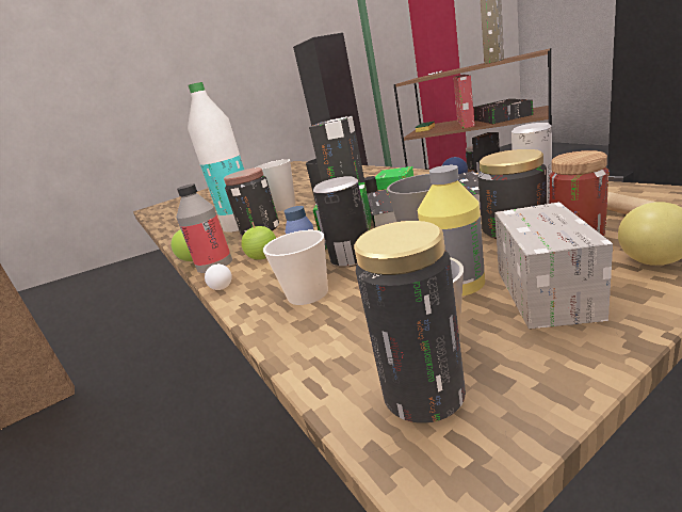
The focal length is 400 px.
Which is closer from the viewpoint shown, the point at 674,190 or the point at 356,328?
the point at 356,328

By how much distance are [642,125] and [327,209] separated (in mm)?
1860

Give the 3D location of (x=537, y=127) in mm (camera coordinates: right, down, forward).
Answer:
(277, -181, 558)

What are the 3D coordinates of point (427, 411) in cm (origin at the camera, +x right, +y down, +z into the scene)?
(6.4, 11.4, 29.1)

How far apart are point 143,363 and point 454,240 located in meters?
1.820

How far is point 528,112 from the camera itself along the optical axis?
1.598 metres

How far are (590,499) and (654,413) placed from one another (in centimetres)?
34.2

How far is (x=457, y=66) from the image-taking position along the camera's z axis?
7.827 feet

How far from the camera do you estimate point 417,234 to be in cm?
26.8

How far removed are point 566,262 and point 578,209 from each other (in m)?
0.176

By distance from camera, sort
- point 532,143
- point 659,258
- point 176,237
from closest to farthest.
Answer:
point 659,258 → point 532,143 → point 176,237

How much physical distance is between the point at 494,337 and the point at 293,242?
11.33 inches

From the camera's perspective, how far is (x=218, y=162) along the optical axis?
0.835 m

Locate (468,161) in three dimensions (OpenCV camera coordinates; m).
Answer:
(0.611, -0.452, 1.903)

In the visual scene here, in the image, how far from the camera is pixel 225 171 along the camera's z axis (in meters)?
0.844

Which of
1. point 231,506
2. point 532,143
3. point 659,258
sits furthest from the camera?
point 231,506

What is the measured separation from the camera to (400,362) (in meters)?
0.277

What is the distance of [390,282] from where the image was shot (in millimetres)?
253

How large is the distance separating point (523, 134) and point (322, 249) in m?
0.333

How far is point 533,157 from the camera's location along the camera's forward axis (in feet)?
1.685

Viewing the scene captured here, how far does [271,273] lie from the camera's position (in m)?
0.630
